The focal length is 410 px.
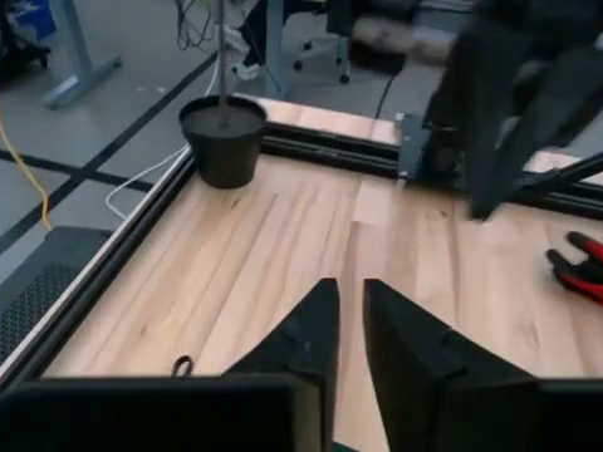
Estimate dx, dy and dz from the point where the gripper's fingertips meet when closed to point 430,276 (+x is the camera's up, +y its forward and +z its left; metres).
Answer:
(-0.043, 0.391, -0.147)

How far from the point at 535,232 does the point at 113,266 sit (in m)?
0.564

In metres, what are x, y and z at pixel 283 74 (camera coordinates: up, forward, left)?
(1.080, 2.912, 0.127)

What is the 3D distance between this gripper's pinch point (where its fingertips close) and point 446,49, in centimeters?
15.1

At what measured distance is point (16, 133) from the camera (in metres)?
2.133

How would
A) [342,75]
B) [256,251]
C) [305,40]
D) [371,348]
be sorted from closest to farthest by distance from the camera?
[371,348]
[256,251]
[342,75]
[305,40]

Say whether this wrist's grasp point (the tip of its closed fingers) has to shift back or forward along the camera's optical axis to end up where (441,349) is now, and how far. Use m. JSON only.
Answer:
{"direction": "back", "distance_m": 0.043}

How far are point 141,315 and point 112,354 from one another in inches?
1.90

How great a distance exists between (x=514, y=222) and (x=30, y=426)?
0.647 meters

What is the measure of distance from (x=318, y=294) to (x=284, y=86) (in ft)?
9.353

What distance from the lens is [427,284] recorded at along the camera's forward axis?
0.491m

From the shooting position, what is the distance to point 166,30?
130.40 inches

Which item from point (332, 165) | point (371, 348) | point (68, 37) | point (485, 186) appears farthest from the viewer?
point (68, 37)

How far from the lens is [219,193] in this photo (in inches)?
23.22

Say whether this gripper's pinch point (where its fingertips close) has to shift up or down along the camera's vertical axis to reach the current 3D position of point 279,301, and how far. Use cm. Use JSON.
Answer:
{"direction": "down", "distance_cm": 6.5}

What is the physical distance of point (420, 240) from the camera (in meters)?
0.547

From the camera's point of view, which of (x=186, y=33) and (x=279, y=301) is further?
(x=186, y=33)

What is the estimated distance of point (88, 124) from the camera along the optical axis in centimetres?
225.2

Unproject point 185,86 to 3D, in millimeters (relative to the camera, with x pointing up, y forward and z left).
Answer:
(905, 2654, 748)

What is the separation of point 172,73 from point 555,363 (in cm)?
287.2

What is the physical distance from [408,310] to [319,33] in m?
3.784

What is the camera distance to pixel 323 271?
49.6cm

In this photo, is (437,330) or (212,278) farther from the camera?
(212,278)

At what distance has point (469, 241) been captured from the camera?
551 mm

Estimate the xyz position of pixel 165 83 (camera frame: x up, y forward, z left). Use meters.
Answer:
(0.925, 2.665, 0.881)

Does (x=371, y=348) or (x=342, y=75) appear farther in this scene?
(x=342, y=75)

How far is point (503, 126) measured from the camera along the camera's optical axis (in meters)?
0.171
